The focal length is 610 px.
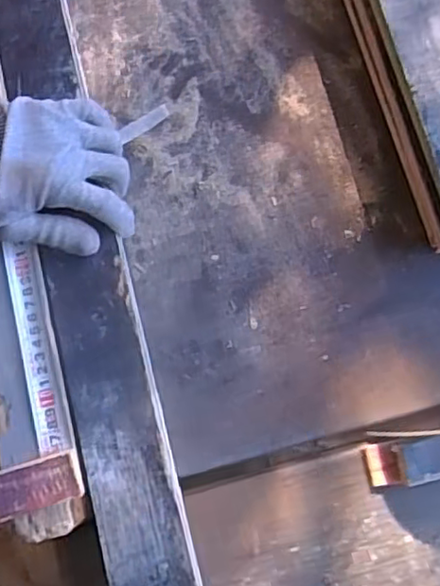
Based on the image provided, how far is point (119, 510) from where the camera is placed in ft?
1.58

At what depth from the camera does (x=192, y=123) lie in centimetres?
54.7

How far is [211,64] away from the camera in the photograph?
1.798 feet

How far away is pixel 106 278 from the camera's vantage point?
1.588 ft

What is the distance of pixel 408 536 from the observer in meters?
0.55

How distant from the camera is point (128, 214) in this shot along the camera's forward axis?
18.85 inches

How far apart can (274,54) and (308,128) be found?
0.08m

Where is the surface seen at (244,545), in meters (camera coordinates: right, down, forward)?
(0.019, 0.200, 0.545)

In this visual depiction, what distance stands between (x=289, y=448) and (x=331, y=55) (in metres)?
0.35

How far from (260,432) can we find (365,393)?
0.09m

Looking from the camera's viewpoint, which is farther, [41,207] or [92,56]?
[92,56]

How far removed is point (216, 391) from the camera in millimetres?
542

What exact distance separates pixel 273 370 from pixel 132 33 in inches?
13.14

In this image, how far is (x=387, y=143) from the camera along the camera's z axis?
0.56 m

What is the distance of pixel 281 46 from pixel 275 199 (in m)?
0.15

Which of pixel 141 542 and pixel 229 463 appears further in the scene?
pixel 229 463

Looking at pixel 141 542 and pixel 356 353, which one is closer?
pixel 141 542

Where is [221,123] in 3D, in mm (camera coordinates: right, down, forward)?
(2, -157, 549)

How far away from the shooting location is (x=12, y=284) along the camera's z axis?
18.68 inches

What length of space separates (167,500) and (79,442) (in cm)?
7.7

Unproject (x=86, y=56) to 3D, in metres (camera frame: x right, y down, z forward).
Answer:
(-0.125, -0.222, 0.543)
